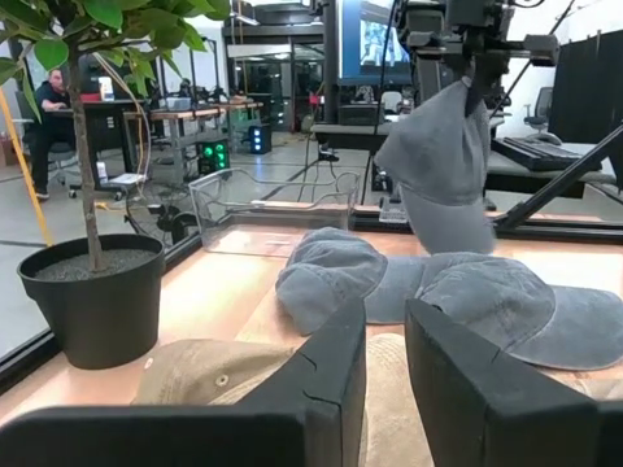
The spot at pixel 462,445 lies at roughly 6.5 centimetres from the camera.
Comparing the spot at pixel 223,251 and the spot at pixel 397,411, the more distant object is the spot at pixel 223,251.
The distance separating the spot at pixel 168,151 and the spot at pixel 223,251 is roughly 336.7 centimetres.
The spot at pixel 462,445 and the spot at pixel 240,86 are 478.0 centimetres apart.
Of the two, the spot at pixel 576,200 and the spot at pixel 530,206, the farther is the spot at pixel 576,200.
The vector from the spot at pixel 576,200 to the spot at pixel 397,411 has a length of 78.9 centimetres.
